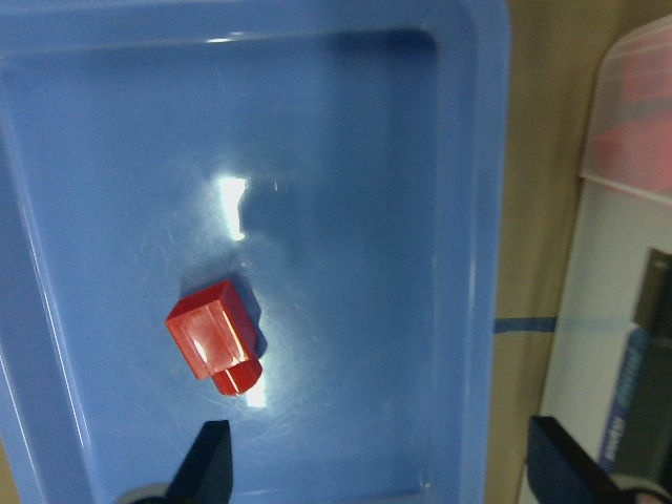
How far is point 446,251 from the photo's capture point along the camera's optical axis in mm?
265

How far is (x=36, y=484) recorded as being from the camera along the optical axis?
0.264 metres

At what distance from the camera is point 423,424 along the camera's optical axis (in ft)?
1.001

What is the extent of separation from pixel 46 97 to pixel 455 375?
0.256m

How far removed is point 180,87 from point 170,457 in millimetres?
216

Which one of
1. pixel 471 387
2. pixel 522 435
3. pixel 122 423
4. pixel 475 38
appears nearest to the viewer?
pixel 475 38

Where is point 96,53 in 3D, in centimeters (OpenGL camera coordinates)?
(-11.4, 9.5, -22.9)

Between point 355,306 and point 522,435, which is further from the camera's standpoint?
point 522,435

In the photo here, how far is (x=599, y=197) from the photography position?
26.7cm

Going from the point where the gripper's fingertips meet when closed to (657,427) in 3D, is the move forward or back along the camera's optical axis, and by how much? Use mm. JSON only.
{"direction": "forward", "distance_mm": 30}

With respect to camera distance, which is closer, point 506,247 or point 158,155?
point 158,155

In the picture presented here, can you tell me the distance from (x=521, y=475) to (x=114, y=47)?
1.133ft

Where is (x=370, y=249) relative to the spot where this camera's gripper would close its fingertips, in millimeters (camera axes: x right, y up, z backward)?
(5, 60, -109)

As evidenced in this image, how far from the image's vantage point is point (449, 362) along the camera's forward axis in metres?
0.279

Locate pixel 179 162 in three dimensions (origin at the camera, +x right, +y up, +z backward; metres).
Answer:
(-0.081, 0.047, -0.248)

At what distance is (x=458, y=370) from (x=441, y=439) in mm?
59

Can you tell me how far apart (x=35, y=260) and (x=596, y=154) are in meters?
0.296

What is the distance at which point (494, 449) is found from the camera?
31.5 cm

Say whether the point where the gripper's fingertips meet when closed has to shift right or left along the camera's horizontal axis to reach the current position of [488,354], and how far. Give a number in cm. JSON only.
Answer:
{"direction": "right", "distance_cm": 6.8}

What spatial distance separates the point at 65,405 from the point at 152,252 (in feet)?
0.349

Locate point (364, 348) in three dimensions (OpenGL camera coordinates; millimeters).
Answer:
(15, -55, -286)

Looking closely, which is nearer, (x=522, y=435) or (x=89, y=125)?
(x=89, y=125)

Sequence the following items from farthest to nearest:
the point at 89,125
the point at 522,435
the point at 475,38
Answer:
the point at 522,435 > the point at 89,125 > the point at 475,38

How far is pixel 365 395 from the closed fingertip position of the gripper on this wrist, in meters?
0.138

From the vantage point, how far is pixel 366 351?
11.30 inches

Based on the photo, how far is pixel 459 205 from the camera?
0.813ft

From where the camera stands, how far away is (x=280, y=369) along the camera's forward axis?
286mm
